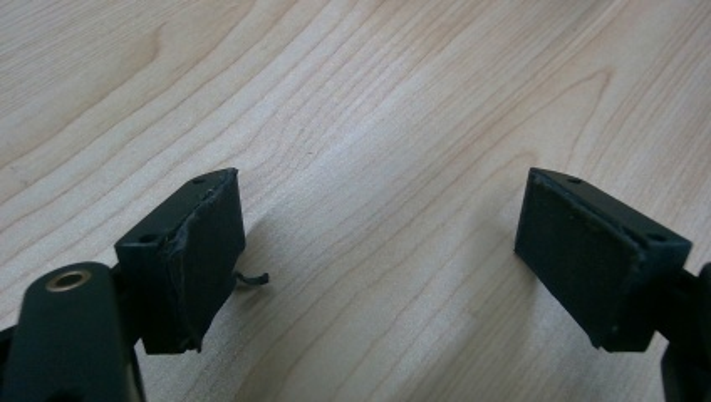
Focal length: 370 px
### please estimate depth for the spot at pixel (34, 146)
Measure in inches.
4.5

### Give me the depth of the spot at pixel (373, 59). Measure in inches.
5.1

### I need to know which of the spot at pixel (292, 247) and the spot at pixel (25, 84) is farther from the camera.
spot at pixel (25, 84)

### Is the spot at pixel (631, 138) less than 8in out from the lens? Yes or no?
yes

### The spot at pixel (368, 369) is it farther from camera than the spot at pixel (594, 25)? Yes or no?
no

